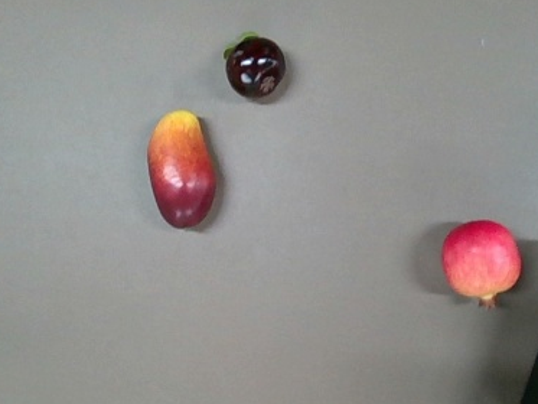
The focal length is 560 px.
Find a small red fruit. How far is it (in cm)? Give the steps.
Location: (481, 258)
Opposite edges: (444, 240), (517, 278)
Span in pixels = √((517 - 444)² + (278 - 240)²) = 82 px
Actual span ≈ 7.8 cm
Depth = focal length · actual span / span in pixels = 560 · 7.8 / 82 = 53.3 cm
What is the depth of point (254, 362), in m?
0.633
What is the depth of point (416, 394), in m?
0.620
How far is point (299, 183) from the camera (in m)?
0.608
